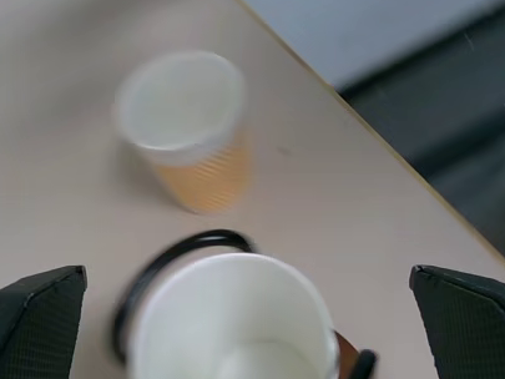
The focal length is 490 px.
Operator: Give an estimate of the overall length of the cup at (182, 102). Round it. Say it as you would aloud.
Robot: Nine centimetres
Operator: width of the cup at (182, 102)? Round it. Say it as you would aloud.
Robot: Seven centimetres
